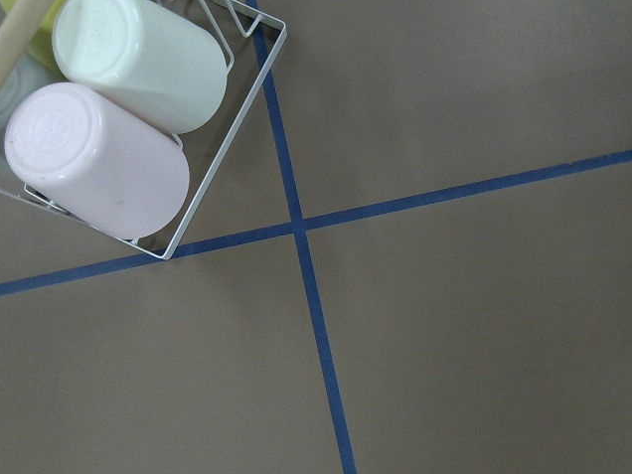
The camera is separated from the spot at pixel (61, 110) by 9.1 inches.
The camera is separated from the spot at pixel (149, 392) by 14.4 inches.
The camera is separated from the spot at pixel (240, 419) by 14.3 inches.
